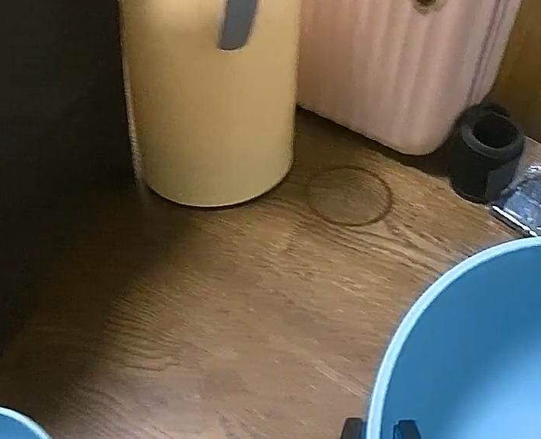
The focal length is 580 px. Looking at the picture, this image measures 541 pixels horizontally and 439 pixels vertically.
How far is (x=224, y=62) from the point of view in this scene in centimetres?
39.2

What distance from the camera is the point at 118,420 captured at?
363mm

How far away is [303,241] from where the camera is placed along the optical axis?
47.1cm

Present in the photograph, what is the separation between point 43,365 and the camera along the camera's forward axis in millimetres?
391

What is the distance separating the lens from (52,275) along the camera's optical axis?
0.44 meters

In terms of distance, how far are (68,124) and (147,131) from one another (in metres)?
0.08

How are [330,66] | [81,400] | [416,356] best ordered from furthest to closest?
[330,66]
[81,400]
[416,356]

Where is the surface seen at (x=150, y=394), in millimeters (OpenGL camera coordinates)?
(-85, -116, -377)

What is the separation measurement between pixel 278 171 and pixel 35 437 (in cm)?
31.3

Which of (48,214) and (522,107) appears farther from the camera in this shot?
(522,107)

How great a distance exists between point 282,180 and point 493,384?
1.138ft

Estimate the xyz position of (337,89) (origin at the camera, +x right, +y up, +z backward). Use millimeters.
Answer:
(59, 122, -527)

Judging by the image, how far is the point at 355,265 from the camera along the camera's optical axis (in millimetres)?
454

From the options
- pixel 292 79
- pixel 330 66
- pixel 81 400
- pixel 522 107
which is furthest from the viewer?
pixel 522 107

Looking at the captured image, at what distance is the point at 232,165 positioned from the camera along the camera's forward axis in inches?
18.29

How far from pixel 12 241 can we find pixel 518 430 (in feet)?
1.11

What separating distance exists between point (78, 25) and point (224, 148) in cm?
15.3

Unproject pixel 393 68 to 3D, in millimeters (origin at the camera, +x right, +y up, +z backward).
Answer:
(101, 131, -474)

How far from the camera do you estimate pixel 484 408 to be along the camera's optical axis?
0.635 feet

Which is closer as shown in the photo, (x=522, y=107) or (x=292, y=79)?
(x=292, y=79)

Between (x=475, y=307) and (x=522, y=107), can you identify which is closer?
(x=475, y=307)

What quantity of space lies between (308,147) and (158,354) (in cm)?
25.1

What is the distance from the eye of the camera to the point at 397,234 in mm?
477
